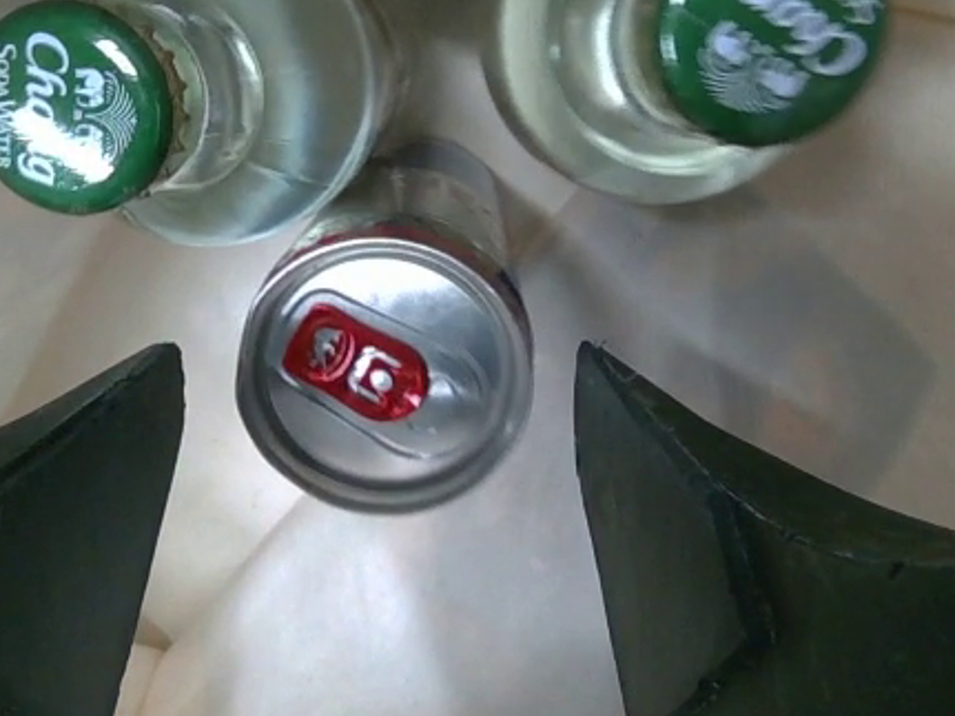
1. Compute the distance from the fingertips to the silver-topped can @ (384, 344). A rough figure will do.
4 mm.
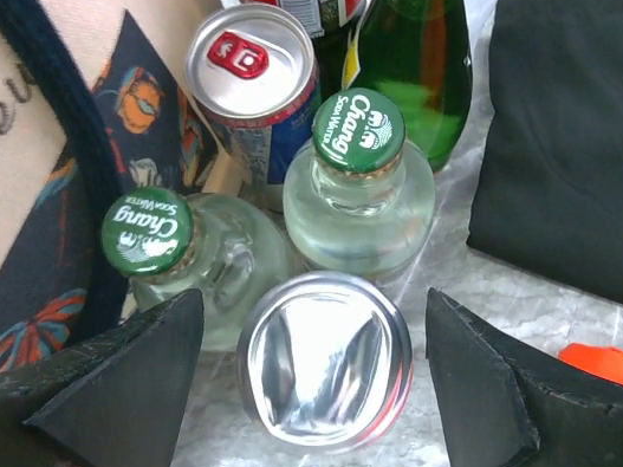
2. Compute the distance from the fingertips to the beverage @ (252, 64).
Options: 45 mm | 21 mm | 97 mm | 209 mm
97 mm
